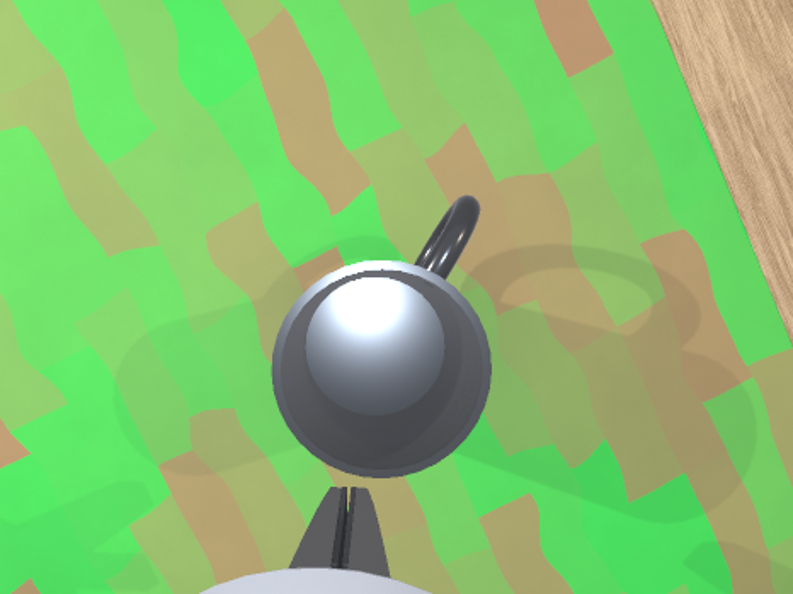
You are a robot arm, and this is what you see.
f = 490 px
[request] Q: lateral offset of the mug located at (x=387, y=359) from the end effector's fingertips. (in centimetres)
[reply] Around 1.1 centimetres right.
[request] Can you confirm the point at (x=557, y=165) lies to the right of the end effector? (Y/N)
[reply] Y
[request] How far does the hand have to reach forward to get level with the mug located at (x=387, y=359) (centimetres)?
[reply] The mug located at (x=387, y=359): 9.6 centimetres.
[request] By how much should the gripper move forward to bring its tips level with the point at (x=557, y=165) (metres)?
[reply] Still 0.134 metres.
